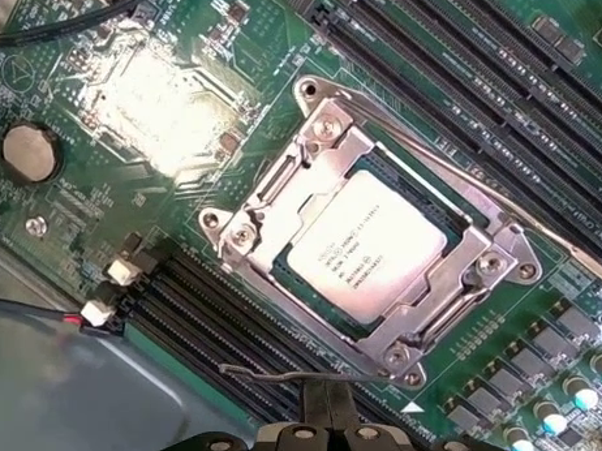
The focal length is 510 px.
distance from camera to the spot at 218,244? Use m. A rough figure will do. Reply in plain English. 0.18m.
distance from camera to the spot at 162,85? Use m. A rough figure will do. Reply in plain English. 0.18m.
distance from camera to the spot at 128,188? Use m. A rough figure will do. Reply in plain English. 0.19m.
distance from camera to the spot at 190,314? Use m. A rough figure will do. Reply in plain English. 0.19m.
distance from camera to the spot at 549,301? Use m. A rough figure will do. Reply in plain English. 0.18m.
